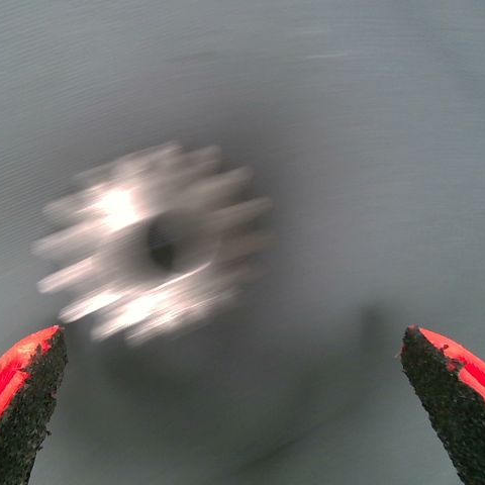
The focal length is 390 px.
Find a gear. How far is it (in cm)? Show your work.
Pixel: (172, 277)
Endpoints: (40, 282), (268, 199)
Size in pixels = √((268 − 40)² + (282 − 199)²) = 243 px
Actual size ≈ 6.4 cm
Depth = focal length × actual size ÷ size in pixels = 390 × 6.4 ÷ 243 = 10.3 cm
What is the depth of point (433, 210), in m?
0.117
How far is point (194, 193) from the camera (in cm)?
10.0
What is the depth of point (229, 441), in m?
0.128
